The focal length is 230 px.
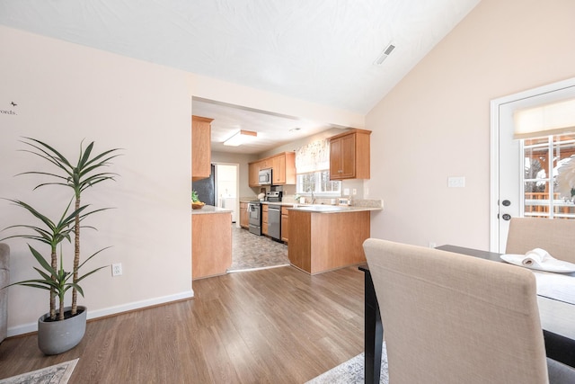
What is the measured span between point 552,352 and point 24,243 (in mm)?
3033

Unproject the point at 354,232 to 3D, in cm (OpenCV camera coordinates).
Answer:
(104, 63, 356)

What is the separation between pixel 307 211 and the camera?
10.4 ft

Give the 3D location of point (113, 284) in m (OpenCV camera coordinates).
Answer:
(-1.58, 0.84, 2.08)

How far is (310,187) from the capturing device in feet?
17.5

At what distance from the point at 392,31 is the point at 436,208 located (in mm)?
2150

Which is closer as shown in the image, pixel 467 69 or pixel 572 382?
pixel 572 382

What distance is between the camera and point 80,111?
1969 mm

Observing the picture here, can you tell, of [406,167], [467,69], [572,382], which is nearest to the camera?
[572,382]

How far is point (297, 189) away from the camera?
5.70 meters

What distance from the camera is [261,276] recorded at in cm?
303

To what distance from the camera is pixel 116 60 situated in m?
2.10

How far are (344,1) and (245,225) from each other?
5.79 meters

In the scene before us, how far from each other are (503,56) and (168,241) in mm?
3926

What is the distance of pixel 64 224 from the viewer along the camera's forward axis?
1575 millimetres

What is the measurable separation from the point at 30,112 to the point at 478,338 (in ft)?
9.79

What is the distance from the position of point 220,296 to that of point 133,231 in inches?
43.0

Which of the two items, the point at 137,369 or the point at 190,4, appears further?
the point at 190,4

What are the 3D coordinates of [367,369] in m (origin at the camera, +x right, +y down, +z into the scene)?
(0.43, 0.94, 1.21)

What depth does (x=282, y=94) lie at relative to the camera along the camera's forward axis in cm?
305

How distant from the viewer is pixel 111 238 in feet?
6.79

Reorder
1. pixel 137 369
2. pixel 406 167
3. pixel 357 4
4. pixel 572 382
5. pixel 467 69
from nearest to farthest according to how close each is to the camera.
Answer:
1. pixel 572 382
2. pixel 137 369
3. pixel 357 4
4. pixel 467 69
5. pixel 406 167
